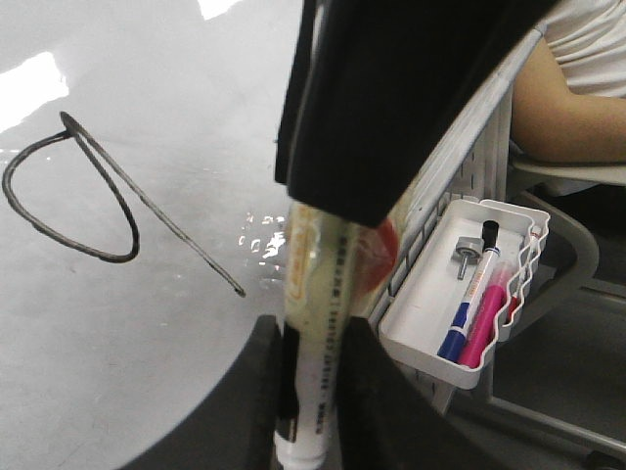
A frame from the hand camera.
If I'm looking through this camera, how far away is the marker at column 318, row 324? 104 millimetres
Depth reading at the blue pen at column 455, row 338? 405 millimetres
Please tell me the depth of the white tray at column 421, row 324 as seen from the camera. 431 millimetres
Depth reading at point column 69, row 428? 155 millimetres
